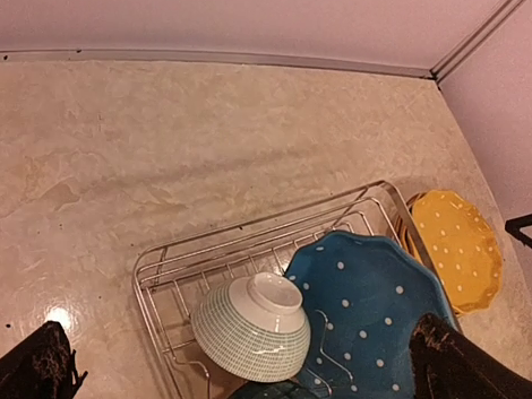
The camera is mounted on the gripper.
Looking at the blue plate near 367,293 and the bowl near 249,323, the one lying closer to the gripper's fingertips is the bowl.
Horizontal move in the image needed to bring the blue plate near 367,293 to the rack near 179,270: left.
